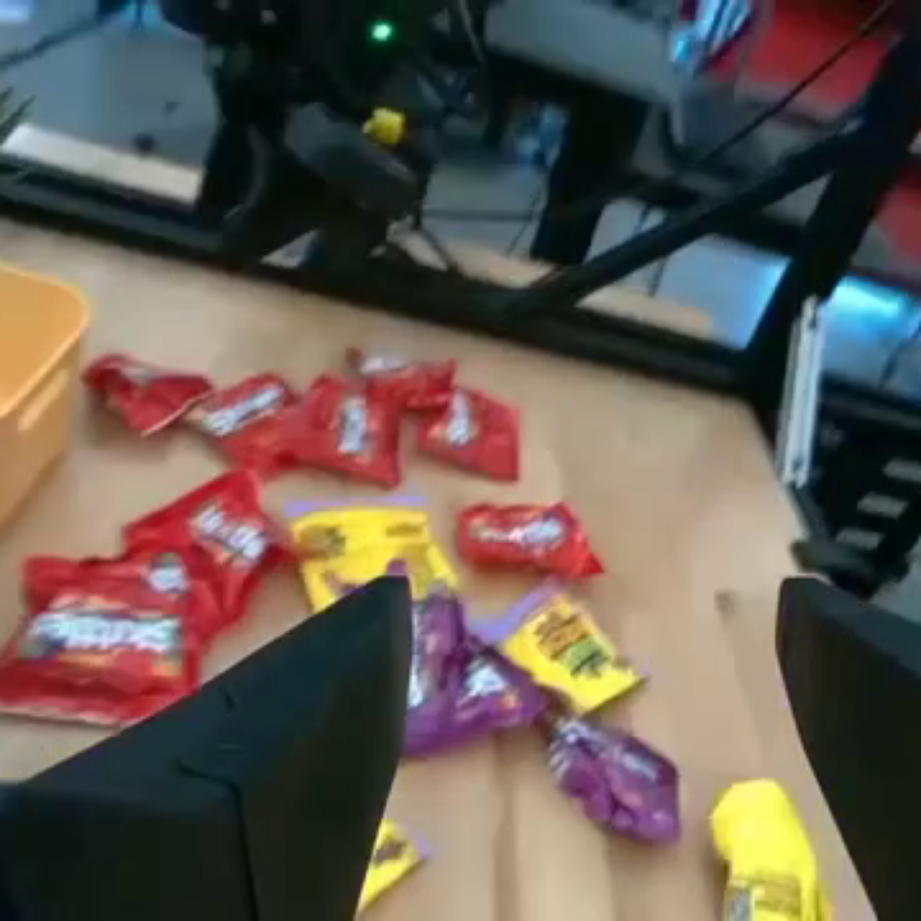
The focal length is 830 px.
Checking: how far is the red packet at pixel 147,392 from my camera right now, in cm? 46.7
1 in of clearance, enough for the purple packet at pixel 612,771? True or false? False
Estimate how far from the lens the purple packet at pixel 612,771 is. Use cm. 36.3
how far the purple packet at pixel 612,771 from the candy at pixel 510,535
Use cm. 15.2
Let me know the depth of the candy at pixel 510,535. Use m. 0.471
